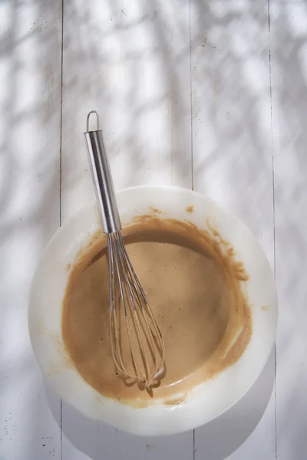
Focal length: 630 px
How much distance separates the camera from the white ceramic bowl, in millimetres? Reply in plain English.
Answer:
That's 613 millimeters.
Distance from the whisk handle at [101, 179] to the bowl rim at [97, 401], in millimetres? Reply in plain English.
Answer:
They're about 210 millimeters apart.
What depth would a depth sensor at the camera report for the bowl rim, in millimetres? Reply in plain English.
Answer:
The camera is 600 millimeters from the bowl rim.
